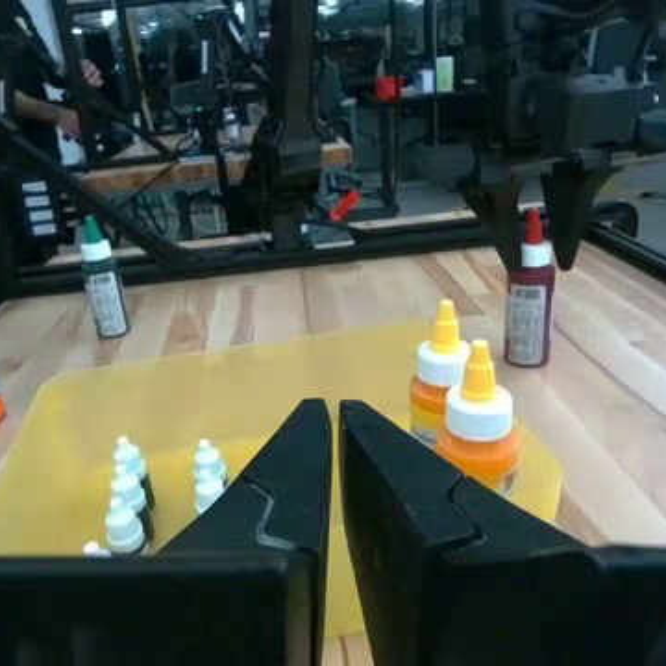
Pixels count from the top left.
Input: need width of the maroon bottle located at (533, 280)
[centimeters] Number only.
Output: 3.2
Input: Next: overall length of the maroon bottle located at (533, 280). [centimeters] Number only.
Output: 11.8
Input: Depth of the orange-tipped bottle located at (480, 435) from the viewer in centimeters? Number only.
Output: 24.4
